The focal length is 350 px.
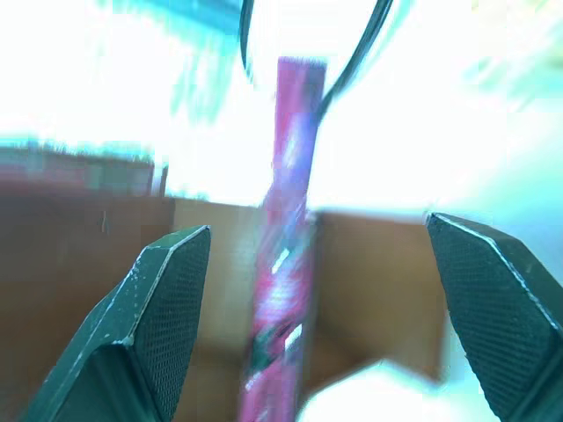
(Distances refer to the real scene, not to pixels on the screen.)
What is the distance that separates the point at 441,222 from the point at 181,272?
0.230 feet

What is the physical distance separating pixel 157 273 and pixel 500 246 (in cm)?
7.0

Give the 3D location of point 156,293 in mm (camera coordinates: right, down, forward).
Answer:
(-24, 15, 65)

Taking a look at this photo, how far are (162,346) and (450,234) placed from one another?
7.4 cm

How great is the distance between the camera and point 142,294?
64mm

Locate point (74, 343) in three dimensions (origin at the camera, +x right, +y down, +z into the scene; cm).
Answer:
(-3.6, 2.3, 6.0)

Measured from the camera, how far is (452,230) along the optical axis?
0.294 ft

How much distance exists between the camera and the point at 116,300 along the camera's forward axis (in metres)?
0.064

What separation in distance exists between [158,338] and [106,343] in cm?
1.1

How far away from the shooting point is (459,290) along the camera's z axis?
85 millimetres

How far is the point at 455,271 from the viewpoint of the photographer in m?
0.087

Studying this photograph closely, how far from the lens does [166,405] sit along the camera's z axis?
0.069 m

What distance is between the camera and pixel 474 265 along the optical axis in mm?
79

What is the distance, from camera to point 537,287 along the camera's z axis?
0.206 ft

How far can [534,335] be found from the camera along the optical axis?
60 millimetres

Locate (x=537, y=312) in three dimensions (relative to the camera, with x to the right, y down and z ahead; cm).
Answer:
(4.4, 1.7, 6.0)

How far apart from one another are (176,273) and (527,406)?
0.236 feet

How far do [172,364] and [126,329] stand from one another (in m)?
0.019
